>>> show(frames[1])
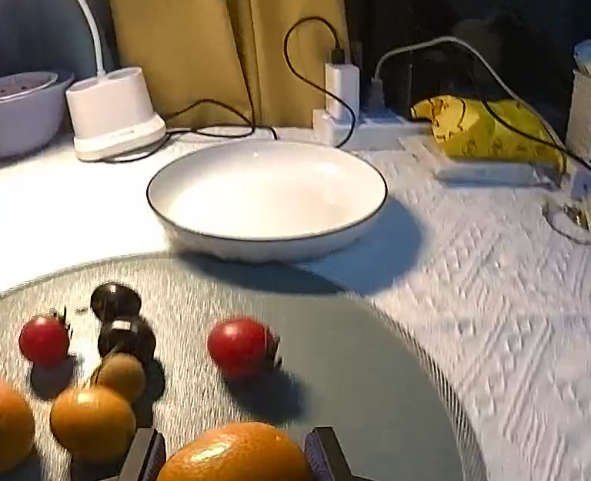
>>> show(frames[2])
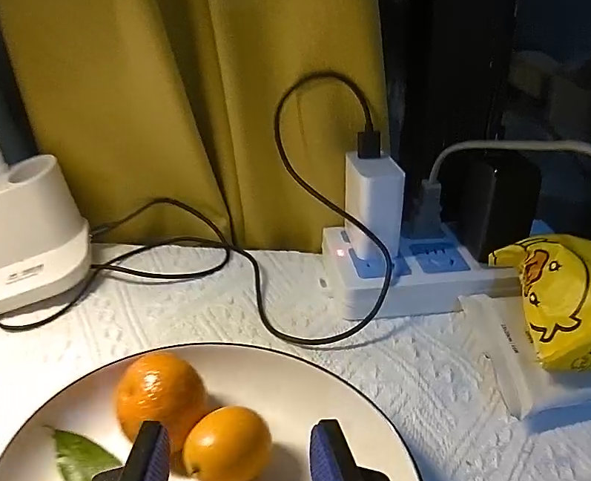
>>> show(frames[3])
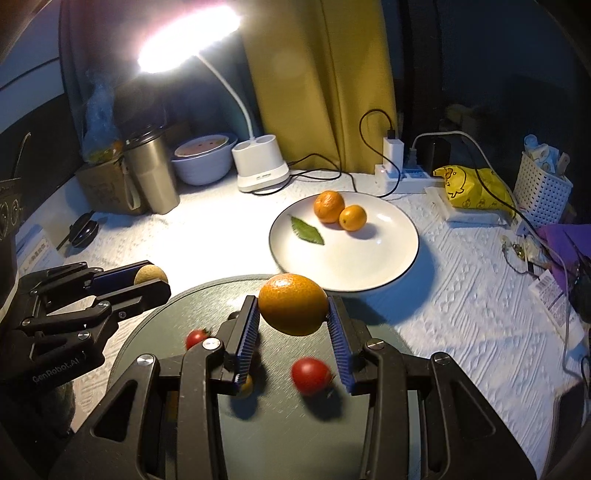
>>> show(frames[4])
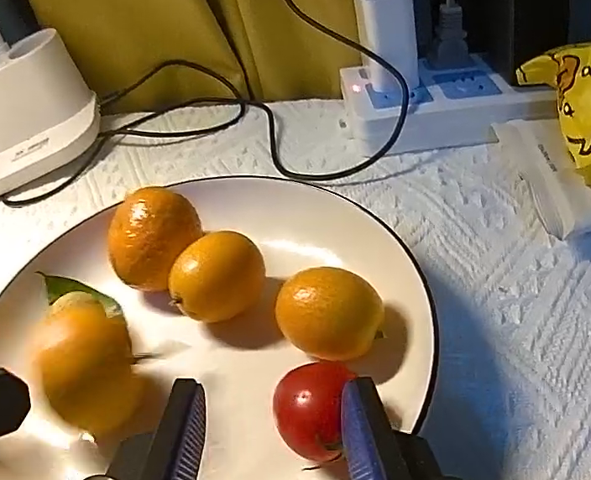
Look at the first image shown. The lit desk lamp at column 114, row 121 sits 19.5 inches from the camera.
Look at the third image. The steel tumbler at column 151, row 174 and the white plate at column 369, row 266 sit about 14.7 inches from each other.
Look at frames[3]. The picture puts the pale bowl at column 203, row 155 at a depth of 14.8 inches.
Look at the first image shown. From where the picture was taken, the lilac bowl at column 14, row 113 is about 17.0 inches away.
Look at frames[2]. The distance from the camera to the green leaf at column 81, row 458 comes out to 6.8 inches.
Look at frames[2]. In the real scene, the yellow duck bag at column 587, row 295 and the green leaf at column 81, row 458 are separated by 10.3 inches, point to point.
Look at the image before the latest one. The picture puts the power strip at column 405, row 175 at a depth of 13.9 inches.
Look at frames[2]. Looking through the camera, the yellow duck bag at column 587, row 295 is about 7.9 inches away.
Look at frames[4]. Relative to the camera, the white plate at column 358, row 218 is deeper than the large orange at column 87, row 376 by 2.2 inches.
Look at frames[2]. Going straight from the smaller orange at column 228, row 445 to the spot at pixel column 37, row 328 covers 7.1 inches.
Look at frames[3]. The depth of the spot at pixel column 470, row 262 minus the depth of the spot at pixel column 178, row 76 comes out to -6.1 inches.
